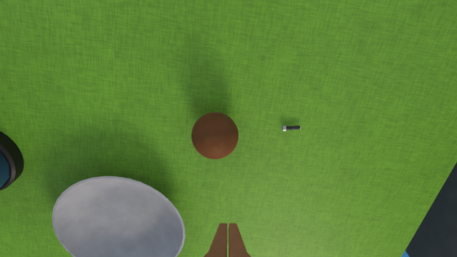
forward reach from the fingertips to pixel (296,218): 222 mm
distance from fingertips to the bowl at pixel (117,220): 327 mm
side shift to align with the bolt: 73 mm right
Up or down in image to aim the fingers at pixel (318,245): Down
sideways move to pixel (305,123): 93 mm right
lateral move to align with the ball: 15 mm left
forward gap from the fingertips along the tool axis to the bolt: 213 mm
